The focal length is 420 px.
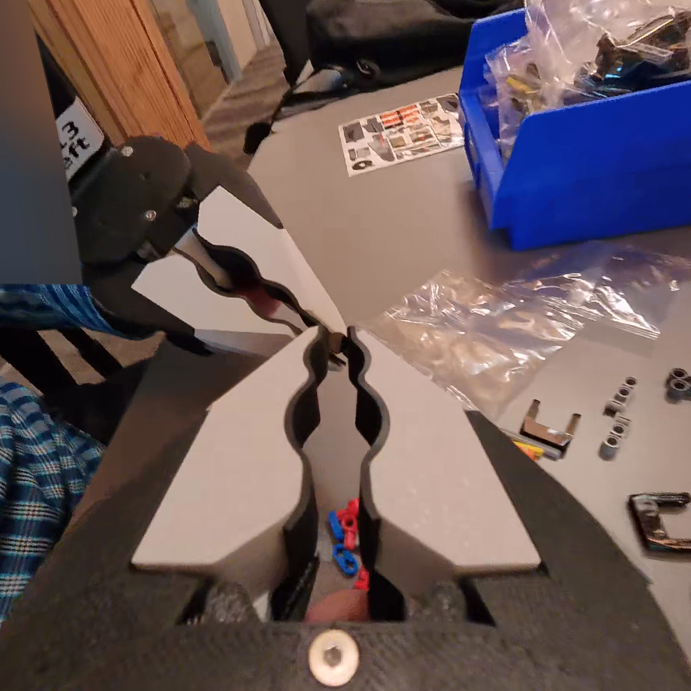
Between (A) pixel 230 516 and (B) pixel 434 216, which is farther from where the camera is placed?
(B) pixel 434 216

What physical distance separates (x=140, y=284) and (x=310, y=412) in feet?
0.42

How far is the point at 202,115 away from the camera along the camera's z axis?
347.4 cm

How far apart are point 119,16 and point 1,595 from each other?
2.051 feet

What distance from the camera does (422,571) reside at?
0.07 m

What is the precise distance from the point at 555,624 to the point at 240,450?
59 millimetres

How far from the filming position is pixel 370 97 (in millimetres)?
637

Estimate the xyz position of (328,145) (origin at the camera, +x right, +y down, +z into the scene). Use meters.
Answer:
(-0.023, -0.250, 0.544)

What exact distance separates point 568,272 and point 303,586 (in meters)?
0.25

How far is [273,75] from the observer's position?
3801 millimetres

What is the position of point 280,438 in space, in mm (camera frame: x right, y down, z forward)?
(-14, 20, 85)

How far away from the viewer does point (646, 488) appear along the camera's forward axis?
0.19m

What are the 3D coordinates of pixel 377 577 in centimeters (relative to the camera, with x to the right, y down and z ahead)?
(1.5, 10.9, 18.7)

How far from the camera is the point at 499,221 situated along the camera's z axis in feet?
0.99

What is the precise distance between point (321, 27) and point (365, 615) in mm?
741

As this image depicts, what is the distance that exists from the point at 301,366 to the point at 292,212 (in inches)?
14.75

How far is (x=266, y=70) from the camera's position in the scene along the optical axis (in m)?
4.00

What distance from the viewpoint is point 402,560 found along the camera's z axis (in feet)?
0.22

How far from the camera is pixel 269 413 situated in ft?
0.30
